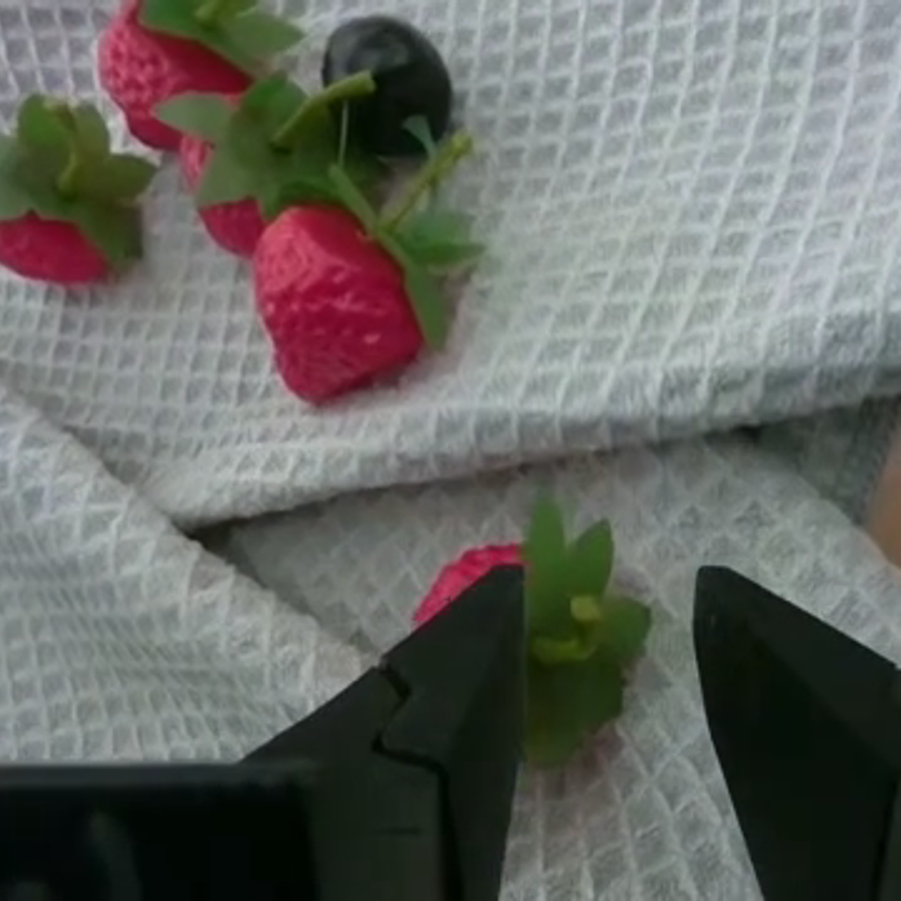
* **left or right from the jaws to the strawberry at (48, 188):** left
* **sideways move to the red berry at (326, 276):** left by 4.4 cm
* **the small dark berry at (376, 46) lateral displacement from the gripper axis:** left by 4.0 cm
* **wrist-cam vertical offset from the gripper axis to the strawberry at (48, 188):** up by 5.1 cm
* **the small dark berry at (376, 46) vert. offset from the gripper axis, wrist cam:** up by 7.6 cm
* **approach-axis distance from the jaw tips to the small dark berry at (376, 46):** 6.7 cm
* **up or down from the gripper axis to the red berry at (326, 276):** up
